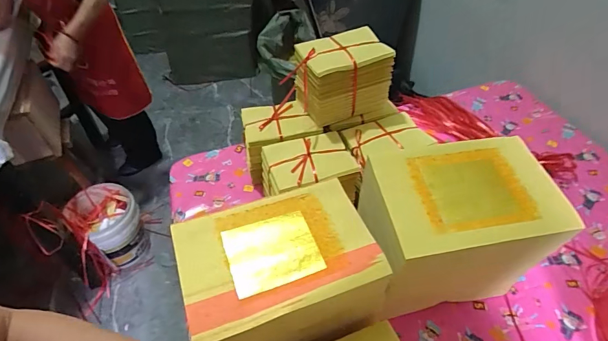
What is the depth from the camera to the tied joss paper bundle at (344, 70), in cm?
76.6
